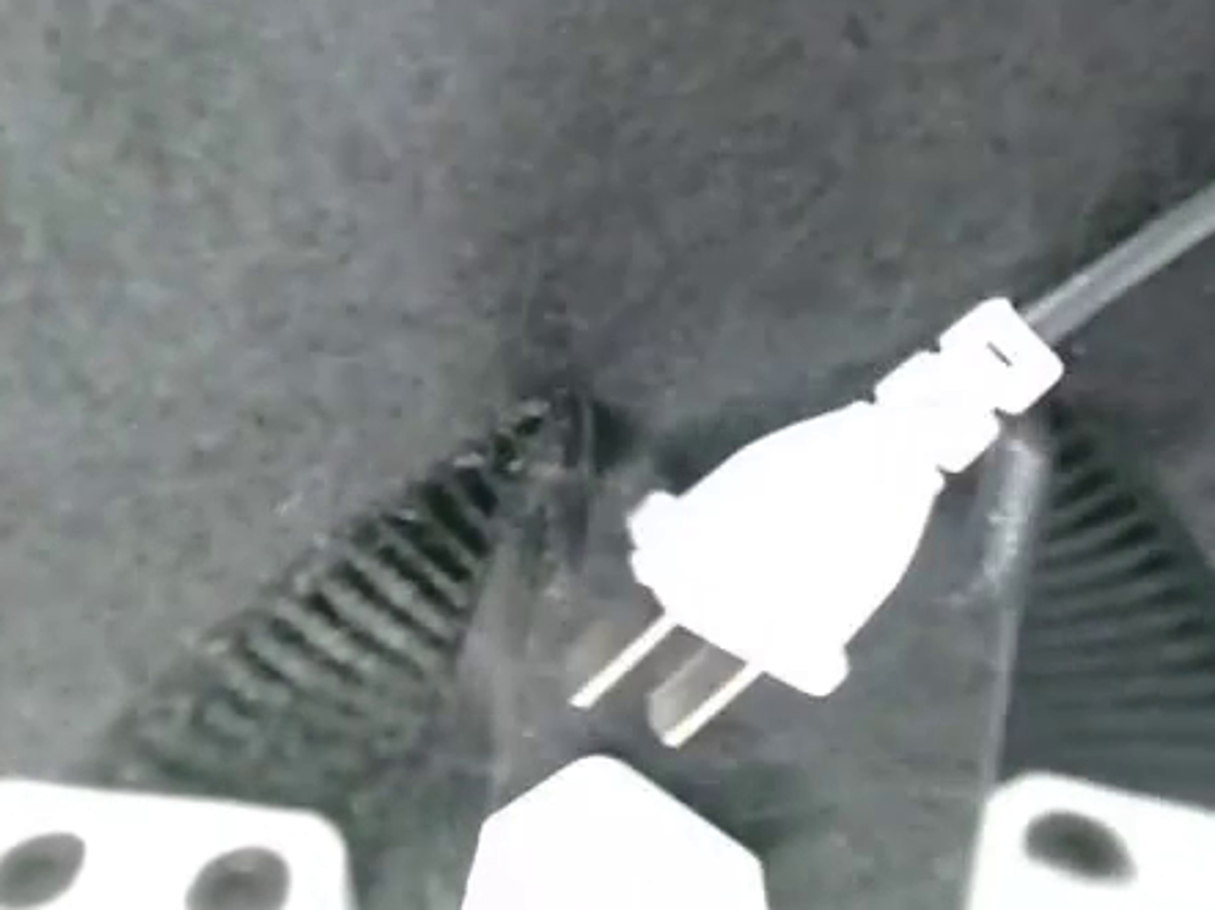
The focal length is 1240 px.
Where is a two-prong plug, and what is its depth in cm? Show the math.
Pixel: (790, 537)
Endpoints: (763, 438), (868, 622)
Size in the image = √((868 − 763)² + (622 − 438)²) = 212 px
Actual size ≈ 2.2 cm
Distance from the camera = focal length × actual size ÷ size in the image = 1240 × 2.2 ÷ 212 = 12.9 cm
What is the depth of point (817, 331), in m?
0.12
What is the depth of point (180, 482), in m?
0.13
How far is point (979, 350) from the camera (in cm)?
12.1
